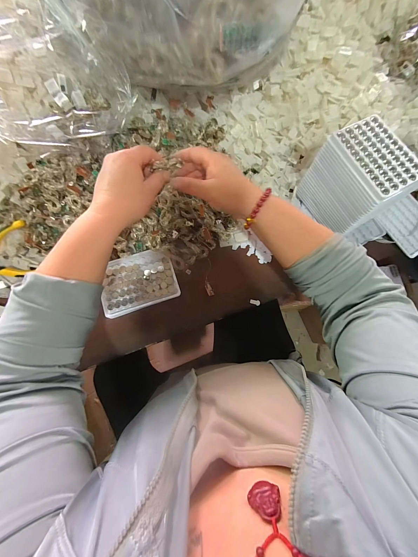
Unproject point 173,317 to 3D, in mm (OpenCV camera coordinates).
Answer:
(-64, 69, 406)

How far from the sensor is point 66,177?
400 mm

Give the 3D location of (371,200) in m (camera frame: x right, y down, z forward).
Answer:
(0.235, -0.113, 0.327)

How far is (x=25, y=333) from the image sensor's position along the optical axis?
22.6 cm

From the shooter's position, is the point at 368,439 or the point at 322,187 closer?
the point at 368,439

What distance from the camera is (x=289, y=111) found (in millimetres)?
446

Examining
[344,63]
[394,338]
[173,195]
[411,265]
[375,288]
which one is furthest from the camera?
[411,265]

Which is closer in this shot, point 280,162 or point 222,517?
point 222,517

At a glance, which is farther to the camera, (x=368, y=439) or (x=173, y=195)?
(x=173, y=195)

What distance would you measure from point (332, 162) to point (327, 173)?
0.020 meters

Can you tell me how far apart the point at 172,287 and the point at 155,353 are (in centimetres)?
63.5

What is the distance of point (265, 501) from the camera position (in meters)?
0.171

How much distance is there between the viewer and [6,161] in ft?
1.271

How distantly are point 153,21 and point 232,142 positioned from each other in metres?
0.196

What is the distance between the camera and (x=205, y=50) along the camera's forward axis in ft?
0.995

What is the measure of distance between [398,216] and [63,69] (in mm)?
678

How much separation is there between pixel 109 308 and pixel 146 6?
1.377 feet

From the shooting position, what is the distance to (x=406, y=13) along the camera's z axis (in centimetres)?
51.2

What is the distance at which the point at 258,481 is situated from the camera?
7.40 inches

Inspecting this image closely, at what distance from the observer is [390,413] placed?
191 mm

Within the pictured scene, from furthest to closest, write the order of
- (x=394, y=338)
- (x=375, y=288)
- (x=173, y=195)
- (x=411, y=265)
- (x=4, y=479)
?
(x=411, y=265)
(x=173, y=195)
(x=375, y=288)
(x=394, y=338)
(x=4, y=479)

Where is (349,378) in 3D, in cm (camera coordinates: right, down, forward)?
(15.5, 11.0, 25.0)

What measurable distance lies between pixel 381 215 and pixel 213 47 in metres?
0.400
